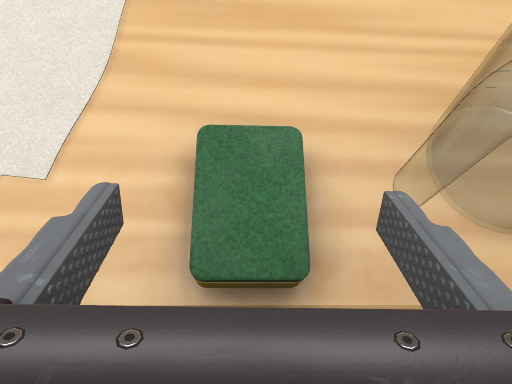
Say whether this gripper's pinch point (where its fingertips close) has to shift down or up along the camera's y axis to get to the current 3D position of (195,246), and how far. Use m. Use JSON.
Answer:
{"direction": "down", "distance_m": 0.023}

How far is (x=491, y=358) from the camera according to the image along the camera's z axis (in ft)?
0.22

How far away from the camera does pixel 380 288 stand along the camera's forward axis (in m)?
0.23

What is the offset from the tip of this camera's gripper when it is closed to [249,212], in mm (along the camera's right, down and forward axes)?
(-2, 5, 48)

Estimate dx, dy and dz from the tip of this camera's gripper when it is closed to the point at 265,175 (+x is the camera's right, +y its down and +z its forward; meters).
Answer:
(0.007, -0.016, 0.057)

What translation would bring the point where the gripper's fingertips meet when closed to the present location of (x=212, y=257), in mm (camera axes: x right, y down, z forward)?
(-22, 28, 38)

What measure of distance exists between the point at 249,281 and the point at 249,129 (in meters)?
0.09

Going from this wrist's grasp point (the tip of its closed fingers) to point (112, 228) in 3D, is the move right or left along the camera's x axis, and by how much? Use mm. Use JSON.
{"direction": "left", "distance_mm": 55}

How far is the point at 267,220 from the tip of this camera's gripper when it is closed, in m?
0.05

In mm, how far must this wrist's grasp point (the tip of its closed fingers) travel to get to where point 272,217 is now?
50

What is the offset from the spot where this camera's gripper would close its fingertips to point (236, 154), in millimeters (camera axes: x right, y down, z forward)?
(-10, -29, 61)

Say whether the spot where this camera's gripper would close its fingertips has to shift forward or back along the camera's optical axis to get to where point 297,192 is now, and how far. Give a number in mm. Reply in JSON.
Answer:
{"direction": "forward", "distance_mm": 54}

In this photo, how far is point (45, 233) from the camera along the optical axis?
119 mm

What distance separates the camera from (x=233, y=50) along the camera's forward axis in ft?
0.97

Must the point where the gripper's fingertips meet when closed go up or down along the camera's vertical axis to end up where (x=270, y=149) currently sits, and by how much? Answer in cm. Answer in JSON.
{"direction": "up", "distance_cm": 3.2}

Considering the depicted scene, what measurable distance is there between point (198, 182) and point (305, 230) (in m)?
0.07

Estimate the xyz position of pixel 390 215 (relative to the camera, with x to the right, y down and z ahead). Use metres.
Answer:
(0.054, 0.009, 0.153)

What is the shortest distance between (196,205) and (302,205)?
60mm

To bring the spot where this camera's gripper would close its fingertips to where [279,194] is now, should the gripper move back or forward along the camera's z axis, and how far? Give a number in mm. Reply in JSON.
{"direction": "forward", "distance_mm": 53}

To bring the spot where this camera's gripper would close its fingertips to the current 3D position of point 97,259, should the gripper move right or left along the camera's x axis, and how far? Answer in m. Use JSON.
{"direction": "left", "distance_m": 0.054}
